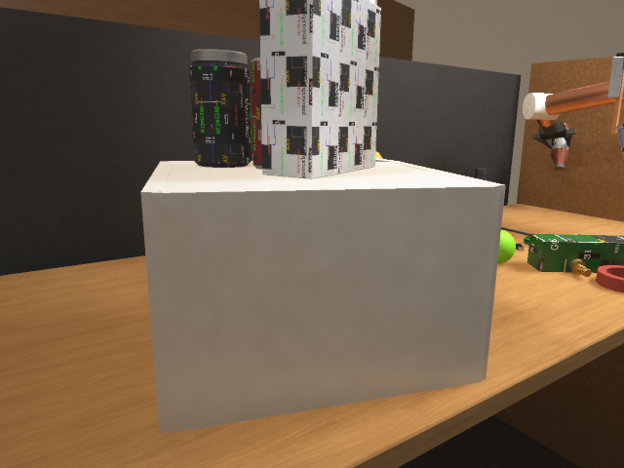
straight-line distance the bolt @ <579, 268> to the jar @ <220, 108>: 75.0 cm
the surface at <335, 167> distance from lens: 56.8 cm
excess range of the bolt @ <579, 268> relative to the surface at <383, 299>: 42.3 cm
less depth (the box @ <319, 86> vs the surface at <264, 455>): the surface at <264, 455>
